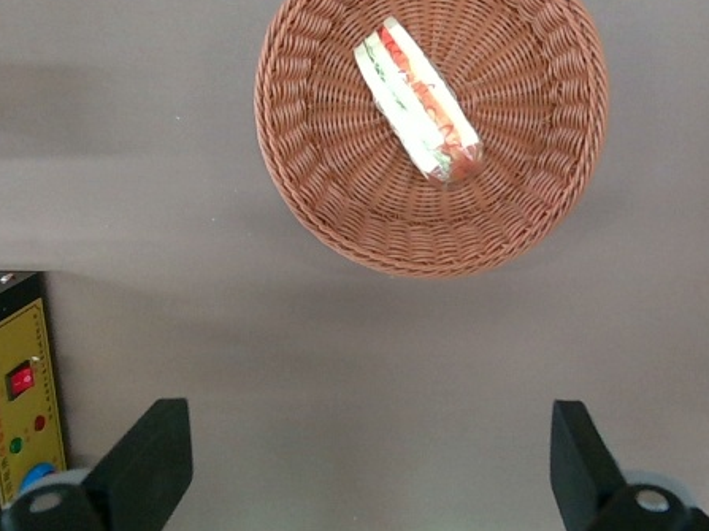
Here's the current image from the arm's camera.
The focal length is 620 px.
> The gripper should point straight at the basket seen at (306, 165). How far must it move in each in-plane direction? Answer in mm. Use a full sentence.
Aiming the tool tip at the basket without moving forward requires 87 mm left and 30 mm up.
> Which way should you move, and how far in each direction, so you point directly at the sandwich? Answer in mm. Use a full sentence.
Getting the TCP in line with the sandwich takes 11 mm right and 85 mm up.
> How much farther forward along the gripper's pointing direction is the sandwich than the fingertips? Answer in mm. Use a full sentence.
For the fingertips to be even with the sandwich, the arm must advance 321 mm.
